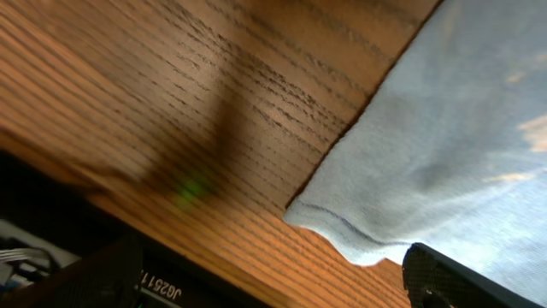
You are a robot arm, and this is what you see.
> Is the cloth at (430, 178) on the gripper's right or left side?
right
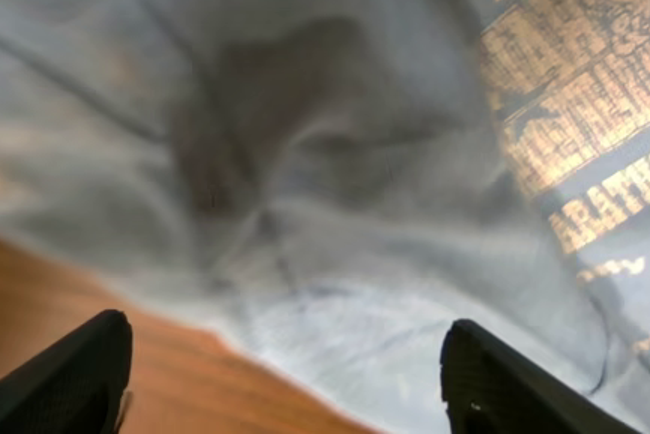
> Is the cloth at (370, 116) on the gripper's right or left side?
right
